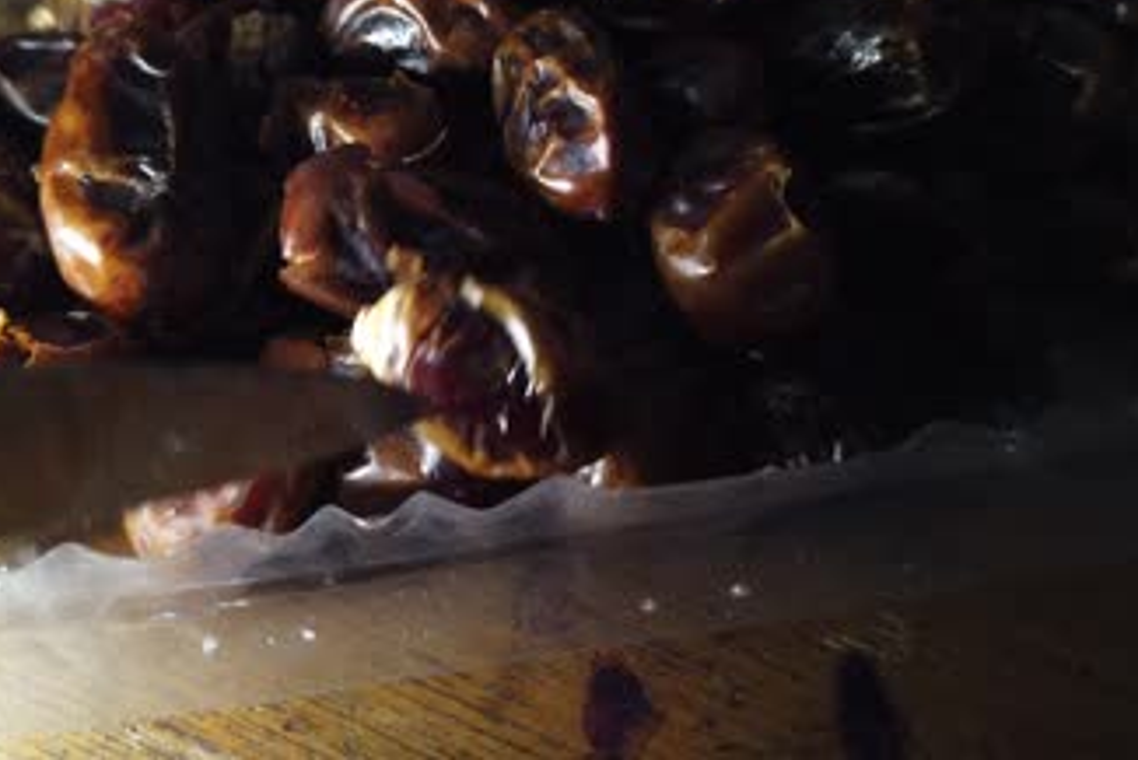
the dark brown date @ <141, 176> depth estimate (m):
0.268
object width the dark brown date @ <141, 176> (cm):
2.3
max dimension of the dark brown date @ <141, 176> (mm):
35
